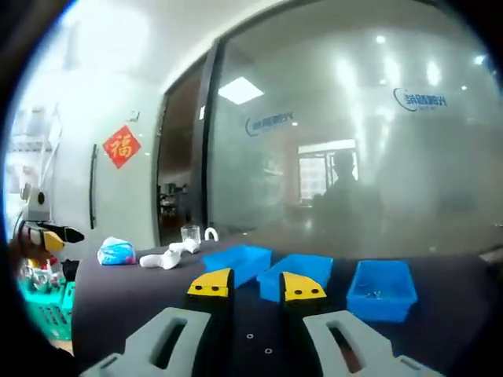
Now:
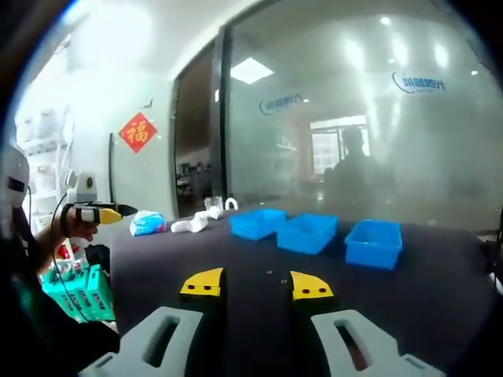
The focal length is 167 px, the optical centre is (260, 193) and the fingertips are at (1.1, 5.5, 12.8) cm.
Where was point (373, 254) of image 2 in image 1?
[381, 308]
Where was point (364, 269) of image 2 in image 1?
[369, 321]
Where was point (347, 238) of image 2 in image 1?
[350, 292]
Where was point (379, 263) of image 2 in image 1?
[387, 317]
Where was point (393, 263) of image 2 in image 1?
[404, 315]
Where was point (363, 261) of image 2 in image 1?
[368, 316]
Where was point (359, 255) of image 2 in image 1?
[364, 310]
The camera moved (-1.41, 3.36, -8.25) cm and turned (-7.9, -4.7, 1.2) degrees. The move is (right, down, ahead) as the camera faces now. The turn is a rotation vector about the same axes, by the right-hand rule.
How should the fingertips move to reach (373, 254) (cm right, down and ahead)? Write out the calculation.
Same point in image 1: (381, 308)
Lens distortion: too large to triangulate
Estimated depth ≈ 24.3 cm
Right of the camera ≈ 21.0 cm
Down from the camera ≈ 11.3 cm
From the fingertips = (right, down, depth) - fingertips = (21.0, 11.3, 24.3) - (1.1, 5.5, 12.8) = (19.9, 5.8, 11.5) cm
Between the fingers? no
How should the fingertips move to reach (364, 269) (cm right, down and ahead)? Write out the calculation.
Same point in image 1: (369, 321)
Lens distortion: too large to triangulate
Estimated depth ≈ 24.9 cm
Right of the camera ≈ 19.7 cm
Down from the camera ≈ 14.4 cm
From the fingertips = (right, down, depth) - fingertips = (19.7, 14.4, 24.9) - (1.1, 5.5, 12.8) = (18.6, 8.9, 12.1) cm
Between the fingers? no
